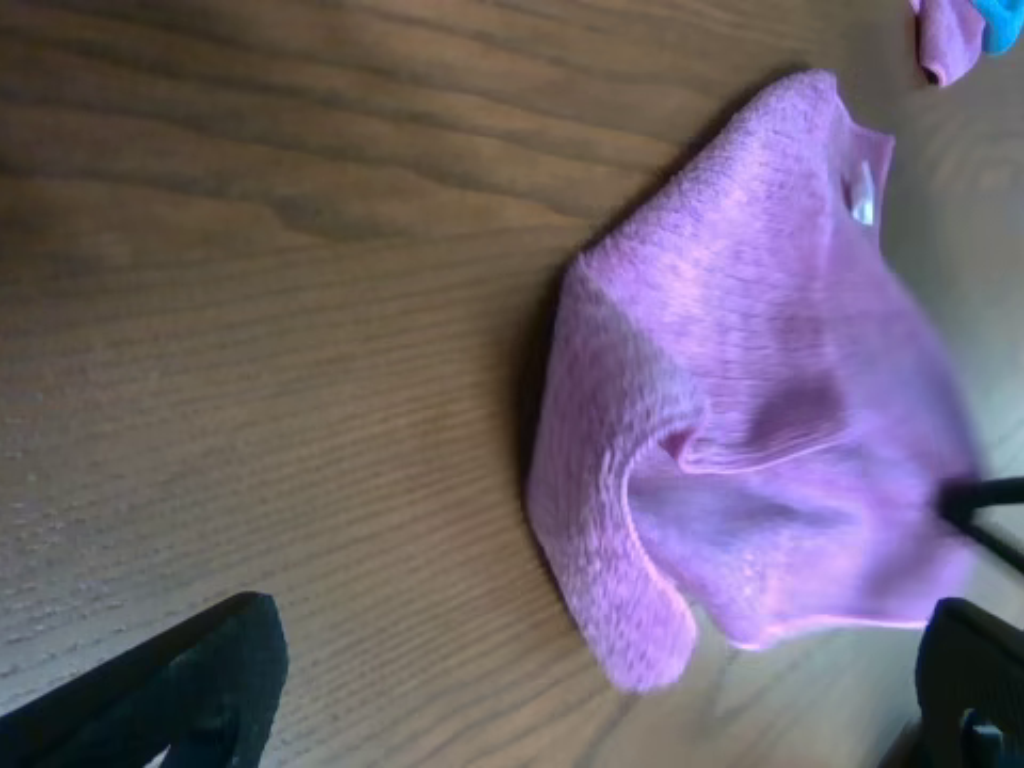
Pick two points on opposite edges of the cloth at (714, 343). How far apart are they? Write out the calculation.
Real size ≈ 20.1 cm
Edges: (672, 182), (791, 634)
Size in pixels = √((791 - 672)² + (634 - 182)²) = 467 px
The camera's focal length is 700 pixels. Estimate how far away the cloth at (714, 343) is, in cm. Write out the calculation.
Distance = focal length · real size / size in pixels = 700 · 20.1 / 467 = 30.1 cm
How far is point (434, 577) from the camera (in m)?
0.21
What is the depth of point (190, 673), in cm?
7.5
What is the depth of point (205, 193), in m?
0.16
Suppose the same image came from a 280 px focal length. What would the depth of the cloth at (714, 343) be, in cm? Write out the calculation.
Distance = focal length · real size / size in pixels = 280 · 20.1 / 467 = 12.1 cm
